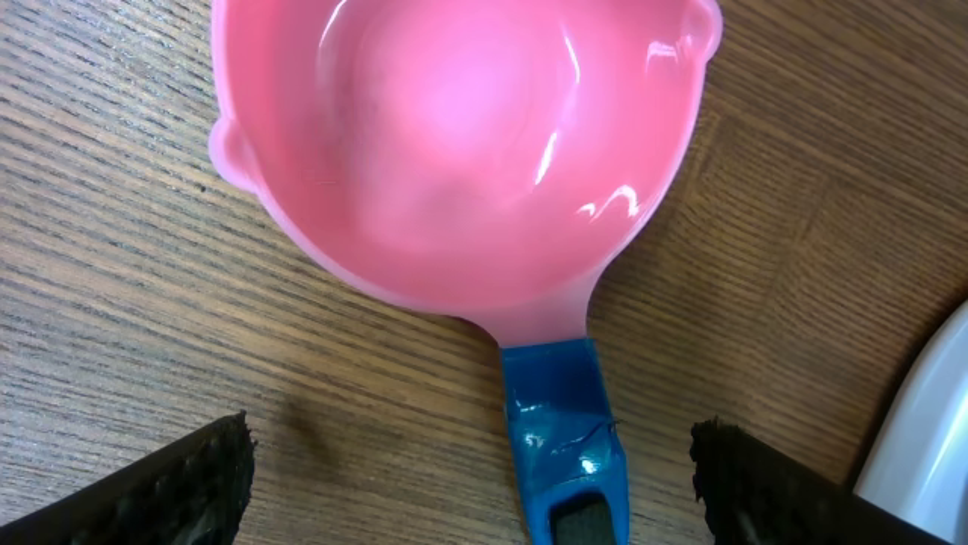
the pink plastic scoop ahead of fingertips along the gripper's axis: 3.4 centimetres
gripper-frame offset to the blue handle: Right by 1.8 centimetres; down by 0.5 centimetres; forward by 0.2 centimetres
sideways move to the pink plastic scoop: Left by 0.6 centimetres
